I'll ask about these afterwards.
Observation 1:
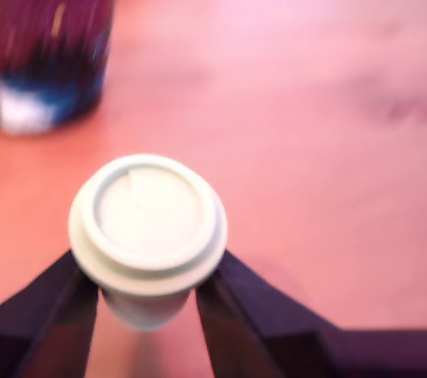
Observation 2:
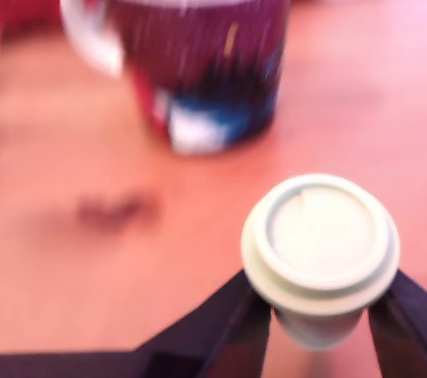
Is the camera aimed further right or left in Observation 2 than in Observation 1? Left
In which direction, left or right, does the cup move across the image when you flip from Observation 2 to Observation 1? Left
